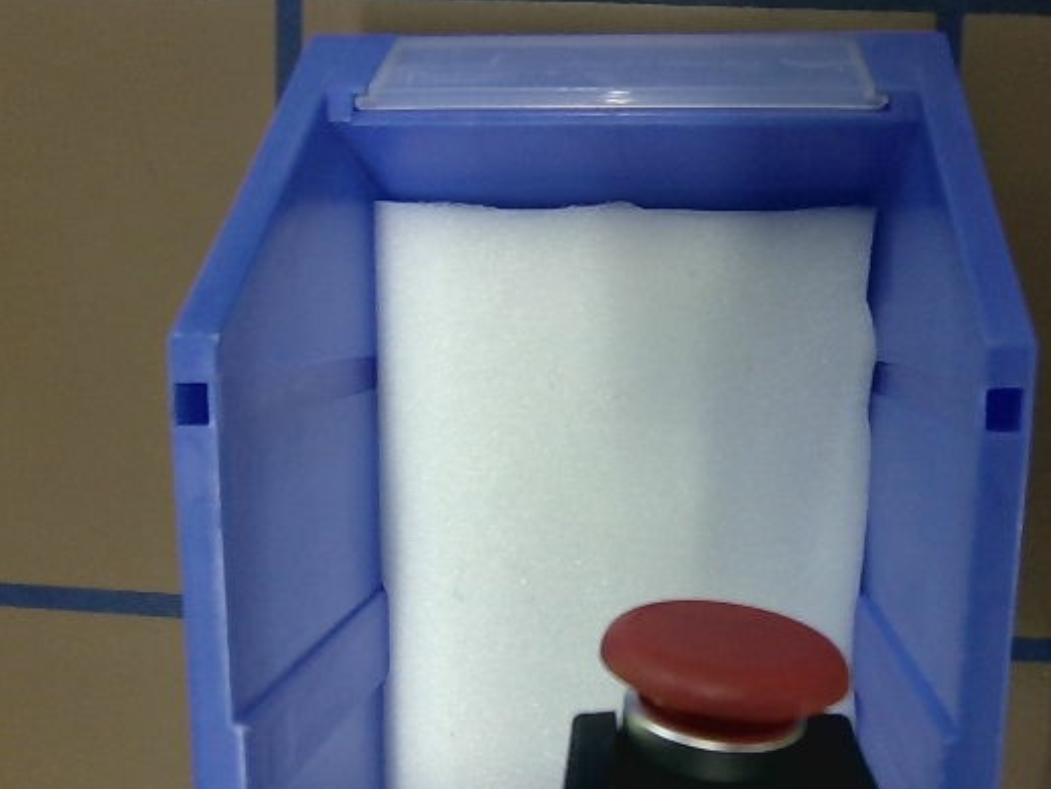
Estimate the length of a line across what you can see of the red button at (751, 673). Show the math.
Real size ≈ 4.1 cm
Edge pixels: (601, 651), (847, 688)
Size in pixels = √((847 − 601)² + (688 − 651)²) = 249 px
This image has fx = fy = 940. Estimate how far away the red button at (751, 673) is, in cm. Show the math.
Distance = focal length × real size ÷ size in pixels = 940 × 4.1 ÷ 249 = 15.5 cm
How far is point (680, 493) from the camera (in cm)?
31.4
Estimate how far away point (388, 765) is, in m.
0.34
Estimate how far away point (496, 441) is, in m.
0.32
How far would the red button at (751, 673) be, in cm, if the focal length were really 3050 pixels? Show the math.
Distance = focal length × real size ÷ size in pixels = 3050 × 4.1 ÷ 249 = 50.2 cm
